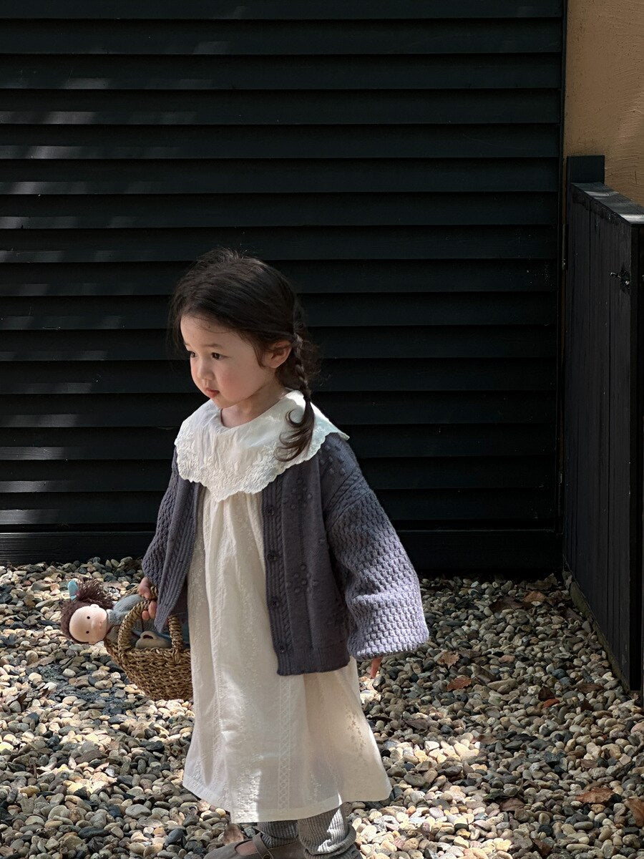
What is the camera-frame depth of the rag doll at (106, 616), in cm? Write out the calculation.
Edges: (60, 615), (170, 625)
Physical size across the view ~ 25.3 cm
Size in pixels = sqrt((170 - 60)**2 + (625 - 615)**2) = 110 px
Focal length ~ 1130 px
Depth = focal length * physical size / size in pixels = 1130 * 25.3 / 110 = 259.9 cm
